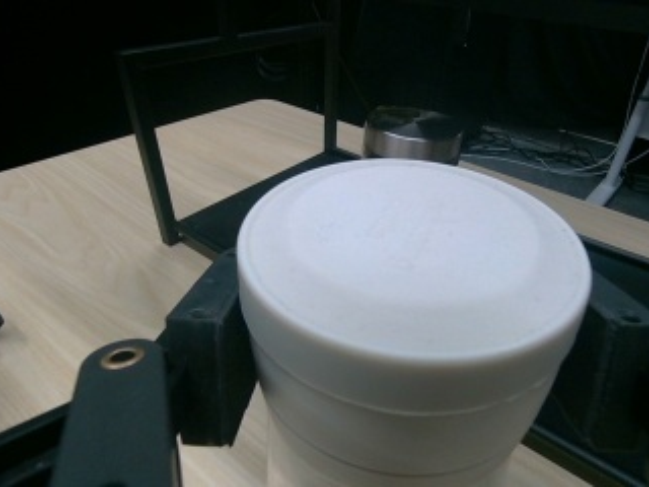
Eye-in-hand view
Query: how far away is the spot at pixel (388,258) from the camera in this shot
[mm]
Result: It's 70 mm away.
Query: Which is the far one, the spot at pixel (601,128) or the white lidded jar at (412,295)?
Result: My answer is the spot at pixel (601,128).
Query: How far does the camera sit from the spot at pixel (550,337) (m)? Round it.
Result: I'd estimate 0.06 m.
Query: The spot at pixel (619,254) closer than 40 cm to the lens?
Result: yes
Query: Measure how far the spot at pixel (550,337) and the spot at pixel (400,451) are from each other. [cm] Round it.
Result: My estimate is 3 cm.
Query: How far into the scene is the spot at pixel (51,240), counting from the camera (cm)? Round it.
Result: 36 cm, roughly.
